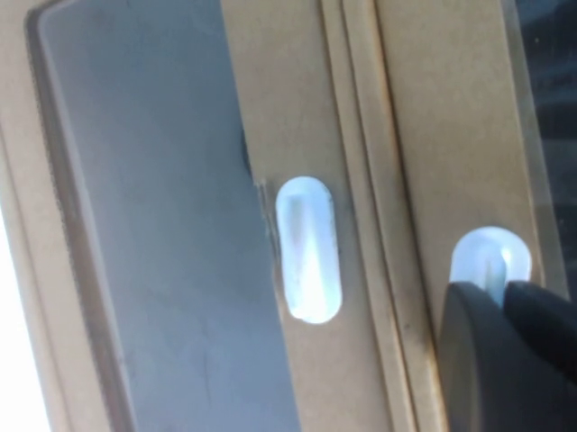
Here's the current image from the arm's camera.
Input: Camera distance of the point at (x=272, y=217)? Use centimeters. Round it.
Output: Close to 14 centimeters.
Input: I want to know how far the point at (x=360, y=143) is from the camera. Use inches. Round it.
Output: About 5 inches.
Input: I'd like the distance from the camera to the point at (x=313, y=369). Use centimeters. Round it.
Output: About 14 centimeters.
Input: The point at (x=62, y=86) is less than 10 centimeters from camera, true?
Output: no
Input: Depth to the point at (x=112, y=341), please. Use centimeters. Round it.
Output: It's 19 centimeters away.
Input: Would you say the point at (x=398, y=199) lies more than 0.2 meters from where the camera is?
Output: no
